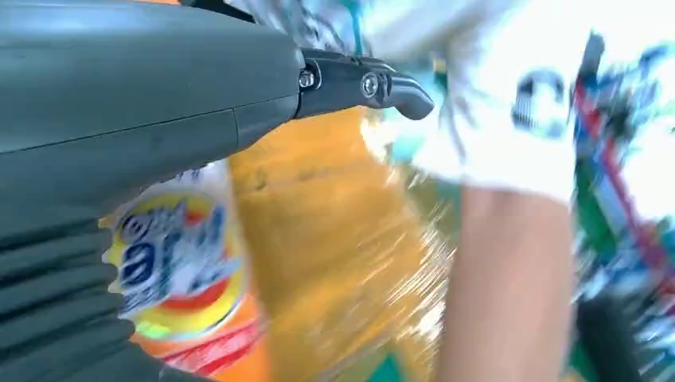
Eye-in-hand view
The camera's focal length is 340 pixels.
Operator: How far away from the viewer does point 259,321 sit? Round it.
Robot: Roughly 0.22m.
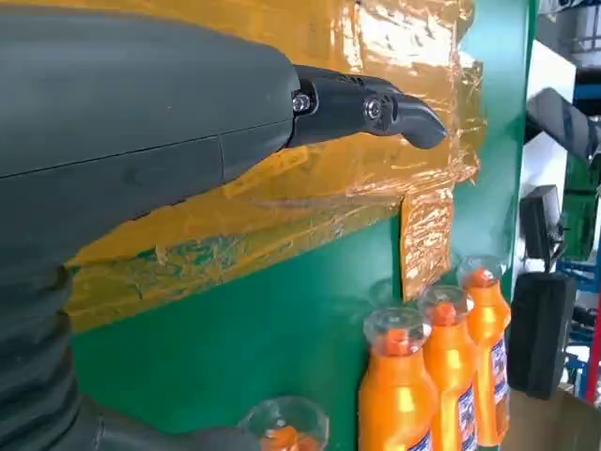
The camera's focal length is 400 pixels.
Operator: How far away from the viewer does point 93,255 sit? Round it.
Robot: Roughly 0.20m.
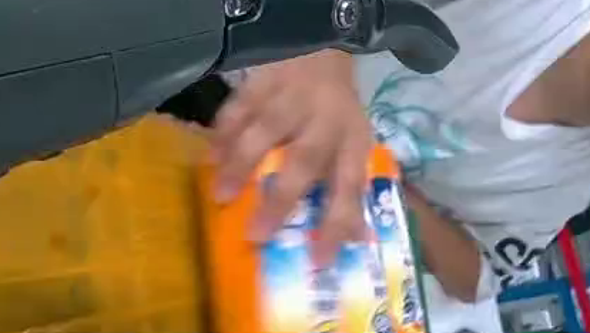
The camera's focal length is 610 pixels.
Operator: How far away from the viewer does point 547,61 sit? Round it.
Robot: Roughly 0.64m.
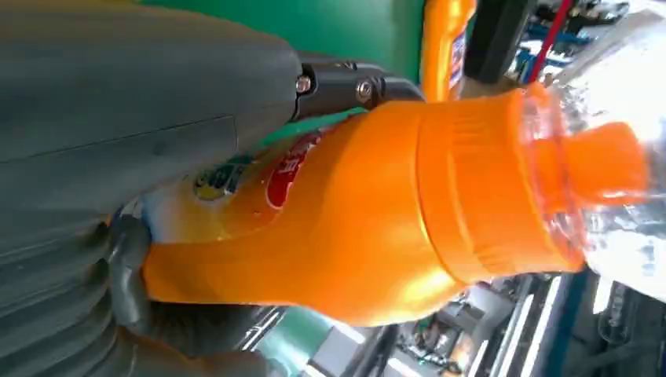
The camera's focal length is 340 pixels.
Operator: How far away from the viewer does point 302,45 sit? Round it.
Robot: Roughly 0.33m.
